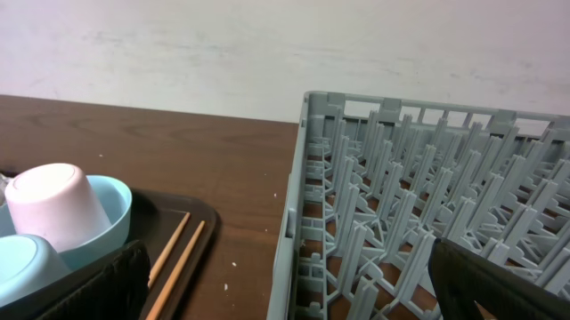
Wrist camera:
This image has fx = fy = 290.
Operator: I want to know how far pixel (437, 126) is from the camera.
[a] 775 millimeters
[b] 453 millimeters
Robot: [b]
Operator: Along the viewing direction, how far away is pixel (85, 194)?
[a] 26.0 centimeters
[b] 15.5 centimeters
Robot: [a]
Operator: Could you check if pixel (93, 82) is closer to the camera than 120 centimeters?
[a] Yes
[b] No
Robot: [a]
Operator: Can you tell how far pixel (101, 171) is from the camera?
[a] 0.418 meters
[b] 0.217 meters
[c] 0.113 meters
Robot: [a]
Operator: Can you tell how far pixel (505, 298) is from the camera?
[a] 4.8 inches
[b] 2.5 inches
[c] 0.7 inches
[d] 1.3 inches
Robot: [b]
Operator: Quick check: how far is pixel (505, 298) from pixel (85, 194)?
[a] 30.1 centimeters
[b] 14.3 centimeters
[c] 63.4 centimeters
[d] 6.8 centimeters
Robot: [a]
